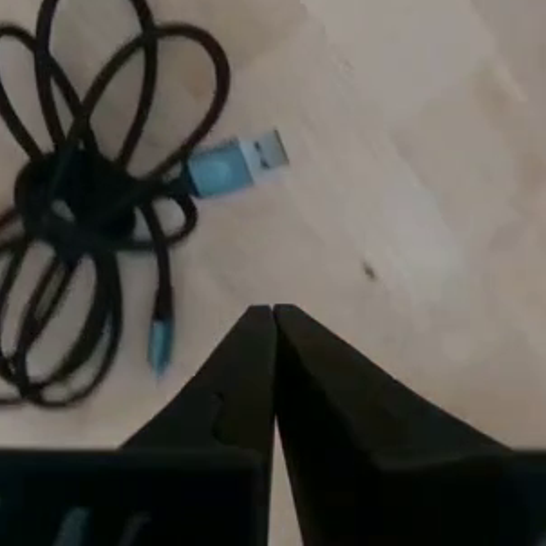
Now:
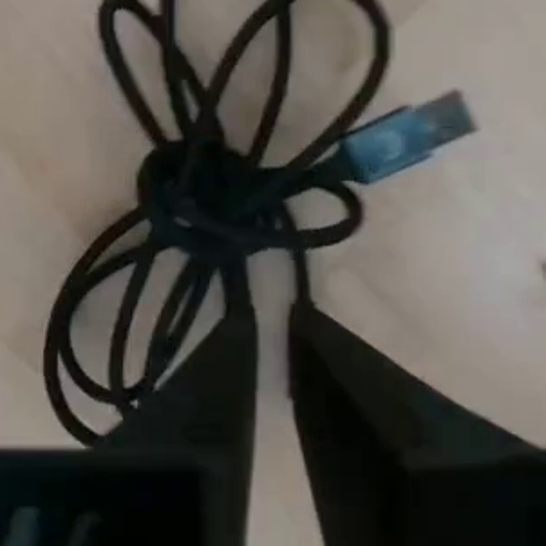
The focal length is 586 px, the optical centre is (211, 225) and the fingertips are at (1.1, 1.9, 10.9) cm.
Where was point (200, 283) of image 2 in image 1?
[66, 271]
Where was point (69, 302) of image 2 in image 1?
out of view
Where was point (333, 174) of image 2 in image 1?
[181, 188]
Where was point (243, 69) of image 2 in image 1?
[113, 89]
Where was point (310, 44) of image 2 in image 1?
[172, 71]
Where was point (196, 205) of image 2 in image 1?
[66, 205]
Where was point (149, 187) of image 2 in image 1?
[22, 191]
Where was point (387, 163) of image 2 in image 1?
[218, 186]
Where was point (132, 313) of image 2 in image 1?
[9, 292]
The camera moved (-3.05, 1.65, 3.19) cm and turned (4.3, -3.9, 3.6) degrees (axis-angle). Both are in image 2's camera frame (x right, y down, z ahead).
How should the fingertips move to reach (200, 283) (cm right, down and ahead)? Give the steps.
Same point in image 1: (66, 271)
Lens distortion: small
With the camera's turn undone = (66, 271) rotated by (-4.3, 3.9, -3.6) degrees = (111, 322)
Shift in x = 111 - 200 = -89 px
Pixels from centre = 111 - 211 = -100 px
Depth = (focal length · move right - pixels from centre · move ahead) / shift = (586 · (-3.05) - (-100) · 3.19) / (-89) = (-1787.3 - (-319)) / (-89) = -1468.3 / (-89) = 16.5 cm
Right of the camera = (x - centre x) · depth / focal length = (200 - 211) · 16.5 / 586 = -0.3 cm
Down from the camera = (y - centre y) · depth / focal length = (283 - 225) · 16.5 / 586 = 1.6 cm
From the fingertips = (right, down, depth) - fingertips = (-0.3, 1.6, 16.5) - (1.1, 1.9, 10.9) = (-1.4, -0.3, 5.6) cm
If I closed now, would that point be between the fingertips? no
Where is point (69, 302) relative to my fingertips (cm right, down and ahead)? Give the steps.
Same point in image 1: out of view, so can't triangulate
Depth ≈ 18.3 cm
Right of the camera = (x - centre x) · depth / focal length = (69 - 211) · 18.3 / 586 = -4.4 cm
Down from the camera = (y - centre y) · depth / focal length = (302 - 225) · 18.3 / 586 = 2.4 cm
From the fingertips = (right, down, depth) - fingertips = (-4.4, 2.4, 18.3) - (1.1, 1.9, 10.9) = (-5.5, 0.5, 7.4) cm
If I closed now, would that point be between the fingertips? no
